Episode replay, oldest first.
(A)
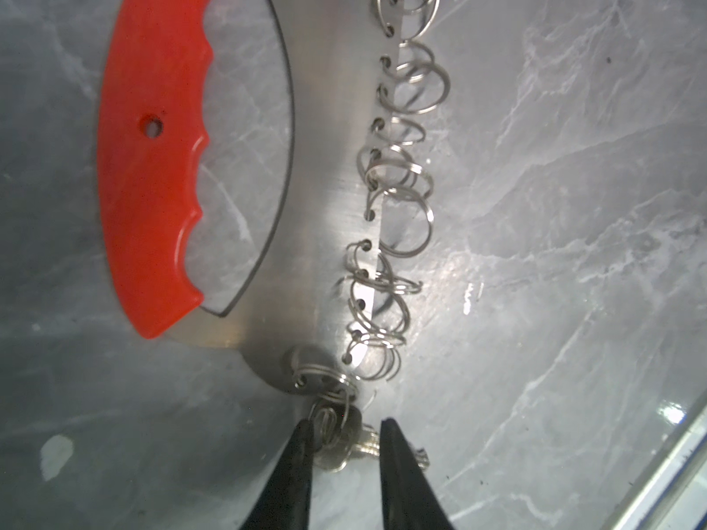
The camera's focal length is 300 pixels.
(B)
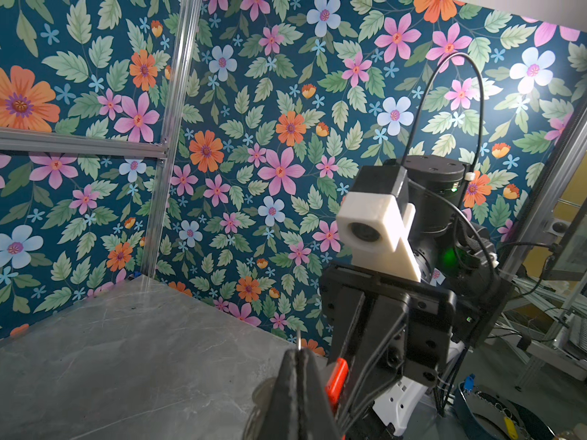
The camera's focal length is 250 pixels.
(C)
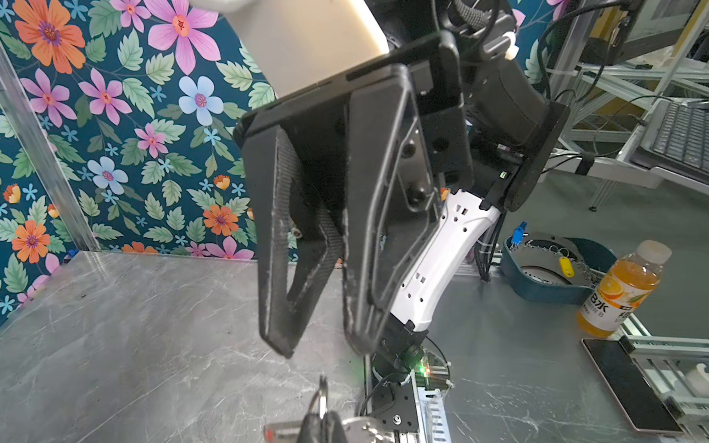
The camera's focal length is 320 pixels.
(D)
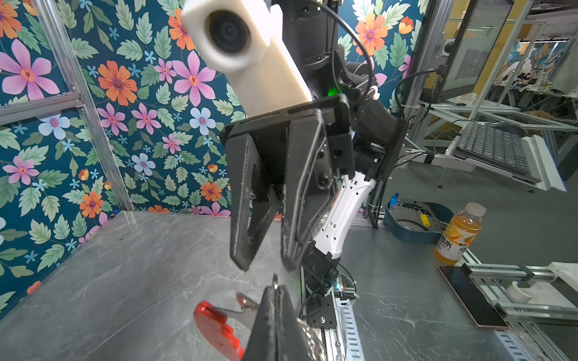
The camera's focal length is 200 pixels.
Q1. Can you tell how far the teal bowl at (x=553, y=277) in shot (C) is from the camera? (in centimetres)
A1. 78.0 cm

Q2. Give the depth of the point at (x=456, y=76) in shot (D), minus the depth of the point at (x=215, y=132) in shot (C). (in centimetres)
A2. -18.1 cm

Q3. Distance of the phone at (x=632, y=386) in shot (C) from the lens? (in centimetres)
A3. 59.9 cm

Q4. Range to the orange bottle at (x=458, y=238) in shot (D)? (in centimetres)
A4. 59.3 cm

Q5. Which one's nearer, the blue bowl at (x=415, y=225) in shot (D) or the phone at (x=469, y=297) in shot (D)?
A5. The phone

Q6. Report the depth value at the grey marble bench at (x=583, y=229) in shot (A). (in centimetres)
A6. 12.9 cm

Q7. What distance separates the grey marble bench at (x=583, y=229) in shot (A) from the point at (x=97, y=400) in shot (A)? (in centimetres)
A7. 19.2 cm

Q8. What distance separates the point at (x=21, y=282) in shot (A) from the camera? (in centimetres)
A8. 8.6 cm

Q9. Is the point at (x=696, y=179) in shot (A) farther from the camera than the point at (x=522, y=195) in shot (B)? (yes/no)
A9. No

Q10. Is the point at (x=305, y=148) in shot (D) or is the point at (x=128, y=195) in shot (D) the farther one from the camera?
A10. The point at (x=128, y=195) in shot (D)

